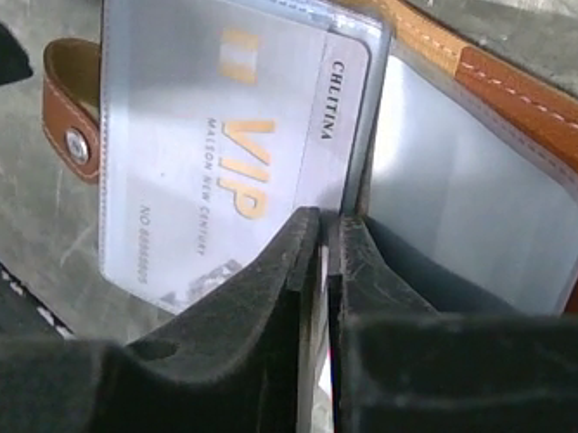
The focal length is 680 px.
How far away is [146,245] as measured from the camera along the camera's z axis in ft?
0.586

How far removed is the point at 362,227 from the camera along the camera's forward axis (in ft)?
0.426

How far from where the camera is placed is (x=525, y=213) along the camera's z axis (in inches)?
4.46

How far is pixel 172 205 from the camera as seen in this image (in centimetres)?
16.7

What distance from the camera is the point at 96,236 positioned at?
24.3 cm

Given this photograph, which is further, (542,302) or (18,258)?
(18,258)

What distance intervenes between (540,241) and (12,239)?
23.7 cm

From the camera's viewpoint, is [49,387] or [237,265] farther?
[237,265]

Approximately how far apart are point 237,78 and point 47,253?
16.3 cm

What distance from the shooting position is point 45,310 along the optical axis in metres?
0.296

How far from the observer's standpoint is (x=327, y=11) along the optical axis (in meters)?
0.125

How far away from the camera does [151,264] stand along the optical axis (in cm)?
18.1

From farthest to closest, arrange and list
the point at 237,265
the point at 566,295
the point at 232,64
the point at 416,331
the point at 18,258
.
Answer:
the point at 18,258, the point at 237,265, the point at 232,64, the point at 566,295, the point at 416,331

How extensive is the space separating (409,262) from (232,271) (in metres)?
0.049

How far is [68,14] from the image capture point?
20.3 centimetres

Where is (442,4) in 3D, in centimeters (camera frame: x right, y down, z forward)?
(2.8, -3.9, 12.0)

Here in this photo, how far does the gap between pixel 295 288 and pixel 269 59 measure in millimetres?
54

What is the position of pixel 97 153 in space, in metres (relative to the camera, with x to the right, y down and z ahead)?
(-0.047, -0.016, 0.174)

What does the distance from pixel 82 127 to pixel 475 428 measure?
15.8 cm

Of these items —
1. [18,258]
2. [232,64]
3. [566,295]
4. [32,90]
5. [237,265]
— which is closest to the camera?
[566,295]

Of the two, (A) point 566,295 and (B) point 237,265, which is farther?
(B) point 237,265

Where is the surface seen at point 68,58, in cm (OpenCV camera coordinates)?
(-5.7, -4.1, 17.8)
